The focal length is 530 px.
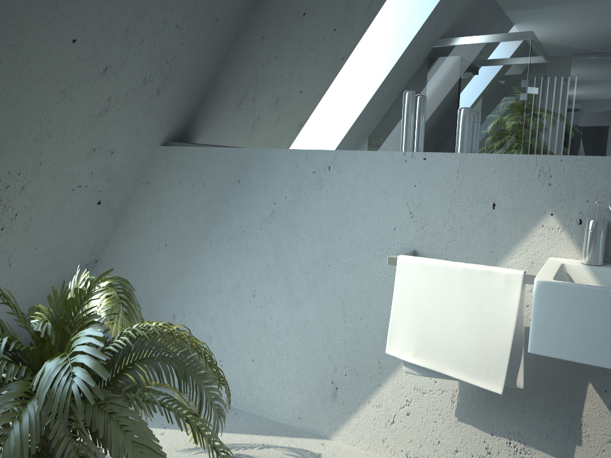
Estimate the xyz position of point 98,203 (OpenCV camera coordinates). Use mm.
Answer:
(-1004, -126, 2561)

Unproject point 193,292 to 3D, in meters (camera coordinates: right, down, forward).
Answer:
(-0.55, 0.31, 2.58)

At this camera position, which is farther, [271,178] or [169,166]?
[169,166]

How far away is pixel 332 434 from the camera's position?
2.26 m

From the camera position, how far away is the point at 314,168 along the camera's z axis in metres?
2.17

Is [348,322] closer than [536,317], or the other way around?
[536,317]

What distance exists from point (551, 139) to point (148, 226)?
6.16 feet

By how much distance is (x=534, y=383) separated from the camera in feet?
5.96

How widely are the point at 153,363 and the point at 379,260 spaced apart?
93 centimetres

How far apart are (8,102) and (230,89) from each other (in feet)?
3.15

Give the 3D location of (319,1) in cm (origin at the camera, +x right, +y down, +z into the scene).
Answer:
(6, -95, 220)

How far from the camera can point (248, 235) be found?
2371mm

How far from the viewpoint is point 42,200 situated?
2.29 m

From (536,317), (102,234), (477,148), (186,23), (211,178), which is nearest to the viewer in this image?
(536,317)

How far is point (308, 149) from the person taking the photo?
2169mm

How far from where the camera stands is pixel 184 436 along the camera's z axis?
2.26 metres

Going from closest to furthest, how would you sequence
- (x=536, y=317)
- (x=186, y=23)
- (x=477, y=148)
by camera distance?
(x=536, y=317) < (x=477, y=148) < (x=186, y=23)

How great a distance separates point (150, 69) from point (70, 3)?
0.48 metres

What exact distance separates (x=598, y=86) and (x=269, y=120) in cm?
130

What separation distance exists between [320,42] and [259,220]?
0.80m

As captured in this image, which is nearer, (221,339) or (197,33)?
(197,33)

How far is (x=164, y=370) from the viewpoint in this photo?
1.60m

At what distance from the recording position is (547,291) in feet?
4.57
